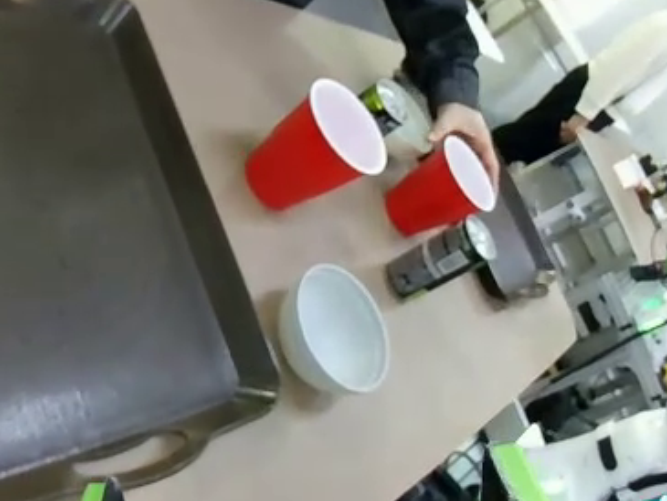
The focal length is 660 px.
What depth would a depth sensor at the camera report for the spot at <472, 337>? The camera sees the spot at <472, 337> at a depth of 87.3 centimetres.
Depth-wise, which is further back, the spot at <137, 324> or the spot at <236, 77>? As for the spot at <137, 324> and the spot at <236, 77>, the farther away is the spot at <236, 77>.
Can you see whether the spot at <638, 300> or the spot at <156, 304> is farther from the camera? Between the spot at <638, 300> and the spot at <156, 304>, the one lying at greater depth is the spot at <638, 300>.
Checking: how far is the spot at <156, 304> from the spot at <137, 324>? Measured in 3D, the distance from the spot at <156, 304> to the spot at <137, 324> is 2.5 centimetres.
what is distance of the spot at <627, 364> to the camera The estimated depth of the spot at <627, 364> from the camera is 269.6 centimetres.
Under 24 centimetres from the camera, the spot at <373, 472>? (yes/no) no
